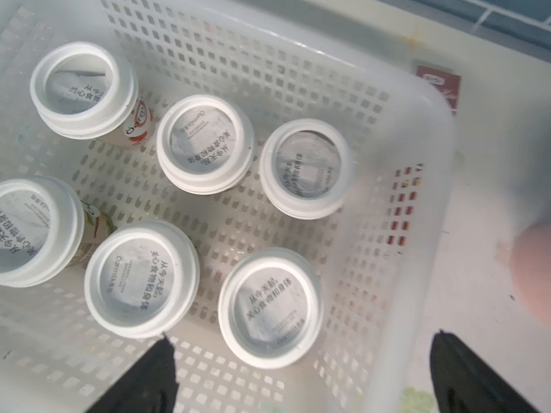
left or right from the jaws to the yogurt cup near (144,265): left
forward gripper travel left to the yogurt cup near (144,265): 3.9 inches
